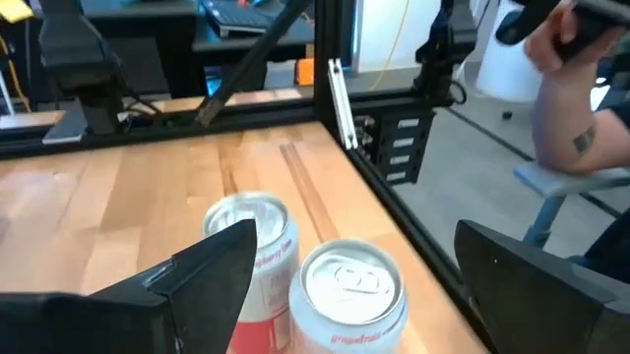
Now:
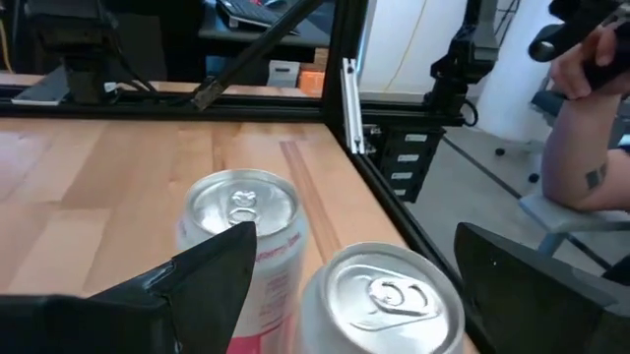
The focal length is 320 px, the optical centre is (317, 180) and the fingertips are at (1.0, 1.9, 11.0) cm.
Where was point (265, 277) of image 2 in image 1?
[266, 276]
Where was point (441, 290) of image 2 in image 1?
[392, 274]
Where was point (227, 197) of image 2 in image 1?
[233, 216]
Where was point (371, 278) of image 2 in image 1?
[339, 267]
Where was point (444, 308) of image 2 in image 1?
[391, 286]
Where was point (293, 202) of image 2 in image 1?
[284, 214]
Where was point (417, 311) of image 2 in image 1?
[371, 290]
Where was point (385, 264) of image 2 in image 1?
[352, 255]
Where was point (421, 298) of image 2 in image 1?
[375, 280]
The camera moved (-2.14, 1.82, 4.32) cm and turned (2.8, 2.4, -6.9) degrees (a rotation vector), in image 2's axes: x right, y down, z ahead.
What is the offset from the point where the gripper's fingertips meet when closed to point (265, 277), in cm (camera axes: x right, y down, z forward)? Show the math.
Same point in image 1: (266, 276)
Lens distortion: small
Without the rotation = (266, 276) rotated by (-2.8, -2.4, 6.9) degrees = (239, 286)
Shift in x = 239 − 265 = -26 px
Pixels from centre = 239 − 317 = -78 px
Depth = (focal length × move right − pixels from centre × move ahead) / shift = (320 × (-2.14) − (-78) × 4.32) / (-26) = (-684.8 − (-336.96)) / (-26) = -347.84 / (-26) = 13.4 cm
Right of the camera = (x − centre x) × depth / focal length = (265 − 317) × 13.4 / 320 = -2.2 cm
Down from the camera = (y − centre y) × depth / focal length = (277 − 180) × 13.4 / 320 = 4.1 cm
From the fingertips = (right, down, depth) − fingertips = (-2.2, 4.1, 13.4) − (1.0, 1.9, 11.0) = (-3.2, 2.2, 2.4) cm
Would closing now pinch that exact spot? no
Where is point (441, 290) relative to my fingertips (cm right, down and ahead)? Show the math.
Same point in image 1: (392, 274)
Lens distortion: small
Without the rotation = (392, 274) rotated by (-2.8, -2.4, 6.9) degrees = (366, 298)
Shift in x = 366 − 441 = -75 px
Pixels from centre = 366 − 317 = 49 px
Depth = (focal length × move right − pixels from centre × move ahead) / shift = (320 × (-2.14) − 49 × 4.32) / (-75) = (-684.8 − 211.68) / (-75) = -896.48 / (-75) = 12.0 cm
Right of the camera = (x − centre x) × depth / focal length = (441 − 317) × 12.0 / 320 = 4.7 cm
Down from the camera = (y − centre y) × depth / focal length = (290 − 180) × 12.0 / 320 = 4.1 cm
From the fingertips = (right, down, depth) − fingertips = (4.7, 4.1, 12.0) − (1.0, 1.9, 11.0) = (3.7, 2.2, 1.0) cm
Would closing now pinch that exact spot? no
